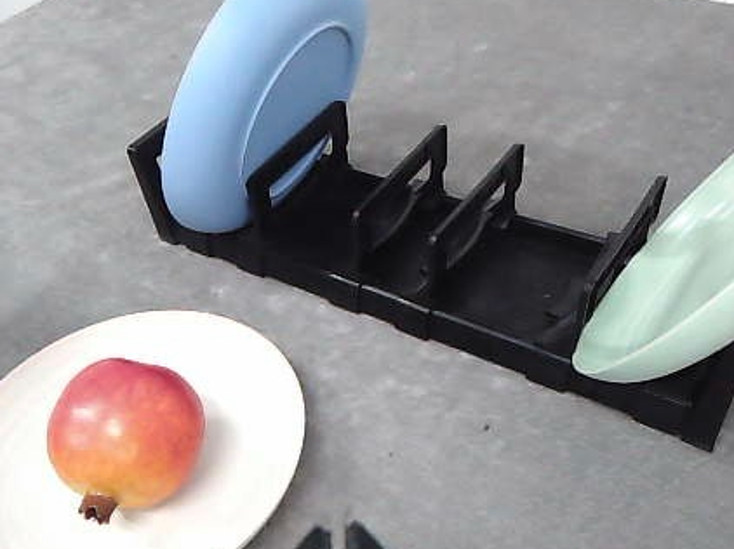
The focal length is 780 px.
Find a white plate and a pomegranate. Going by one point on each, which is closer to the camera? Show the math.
White plate: at (235, 393), depth: about 46.9 cm
Pomegranate: at (126, 435), depth: about 37.7 cm
Compare the depths: 37.7 < 46.9
Closer: pomegranate
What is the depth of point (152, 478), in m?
0.387
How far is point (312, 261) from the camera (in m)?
0.518
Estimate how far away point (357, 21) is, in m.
0.499
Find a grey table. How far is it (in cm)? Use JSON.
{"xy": [547, 525], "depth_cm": 39.0}
